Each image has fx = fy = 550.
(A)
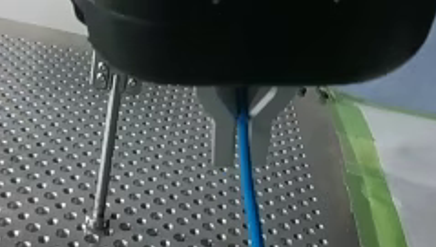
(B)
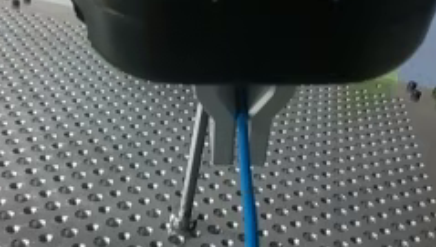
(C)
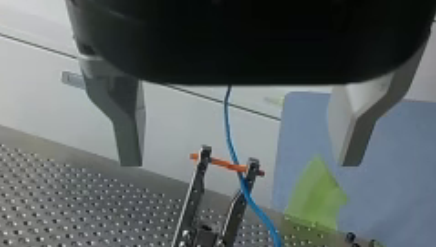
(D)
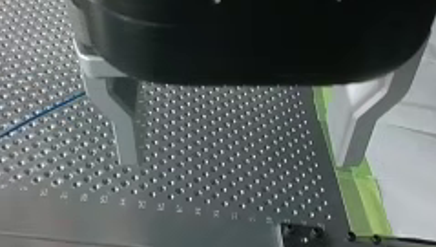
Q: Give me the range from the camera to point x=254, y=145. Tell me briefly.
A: Point x=254, y=145 lies at roughly 694 millimeters from the camera.
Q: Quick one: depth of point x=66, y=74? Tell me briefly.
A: Along the camera's viewing axis, point x=66, y=74 is 704 millimeters out.
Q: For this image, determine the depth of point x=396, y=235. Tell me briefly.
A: Point x=396, y=235 is at a depth of 646 millimeters.
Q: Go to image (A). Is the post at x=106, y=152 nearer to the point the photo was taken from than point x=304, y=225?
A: Yes
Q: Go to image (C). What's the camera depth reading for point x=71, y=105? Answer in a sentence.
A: Seen from the camera, point x=71, y=105 lies at a depth of 1138 millimeters.
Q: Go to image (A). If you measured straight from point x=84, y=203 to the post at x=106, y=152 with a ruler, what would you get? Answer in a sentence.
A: The actual distance between point x=84, y=203 and the post at x=106, y=152 is close to 64 millimeters.
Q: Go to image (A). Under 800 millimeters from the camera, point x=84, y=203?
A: Yes
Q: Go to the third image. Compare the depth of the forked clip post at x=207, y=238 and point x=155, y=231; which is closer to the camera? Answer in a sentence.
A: Of point x=155, y=231 and the forked clip post at x=207, y=238, the one nearer the lens is the forked clip post at x=207, y=238.
